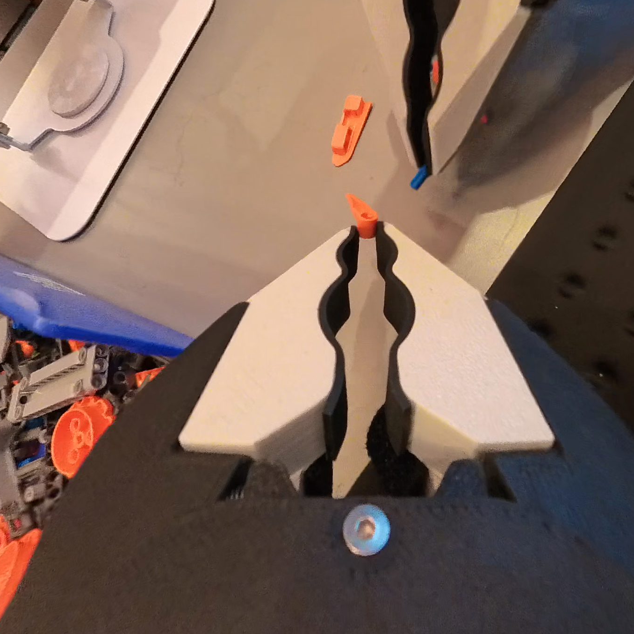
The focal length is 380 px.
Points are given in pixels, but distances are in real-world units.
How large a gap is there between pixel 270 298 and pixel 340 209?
11.4 centimetres

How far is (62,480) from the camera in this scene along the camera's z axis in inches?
8.92

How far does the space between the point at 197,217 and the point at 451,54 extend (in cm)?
18.1

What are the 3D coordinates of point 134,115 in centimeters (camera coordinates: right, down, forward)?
(-13.0, -14.9, 27.7)

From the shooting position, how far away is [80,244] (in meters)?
0.29

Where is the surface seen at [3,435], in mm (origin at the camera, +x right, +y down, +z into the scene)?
(-178, 64, 259)

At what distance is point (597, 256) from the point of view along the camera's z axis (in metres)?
0.12

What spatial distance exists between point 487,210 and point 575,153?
0.148 ft

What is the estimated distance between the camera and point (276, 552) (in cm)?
5.3

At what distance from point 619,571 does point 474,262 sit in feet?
0.44

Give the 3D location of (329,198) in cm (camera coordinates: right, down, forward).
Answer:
(0.8, -6.6, 20.0)

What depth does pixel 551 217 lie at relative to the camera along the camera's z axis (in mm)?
136

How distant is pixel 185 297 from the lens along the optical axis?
0.24m

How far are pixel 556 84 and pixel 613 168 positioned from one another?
2.37 inches

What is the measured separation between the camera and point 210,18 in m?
0.26

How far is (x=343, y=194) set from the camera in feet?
0.65

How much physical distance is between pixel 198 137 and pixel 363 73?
0.386ft

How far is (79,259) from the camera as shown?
285mm
